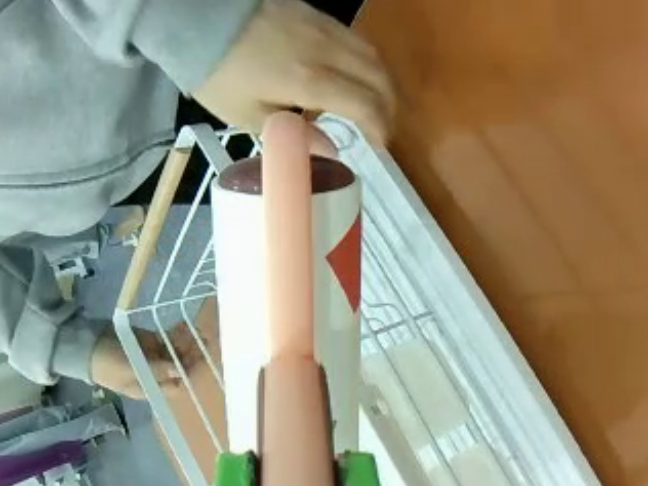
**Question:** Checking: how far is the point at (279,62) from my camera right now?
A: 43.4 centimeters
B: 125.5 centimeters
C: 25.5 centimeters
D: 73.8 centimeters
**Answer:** A

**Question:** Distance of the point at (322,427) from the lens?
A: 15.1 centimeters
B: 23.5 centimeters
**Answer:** A

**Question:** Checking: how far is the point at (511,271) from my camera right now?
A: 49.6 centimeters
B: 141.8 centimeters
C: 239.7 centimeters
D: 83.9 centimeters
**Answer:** A

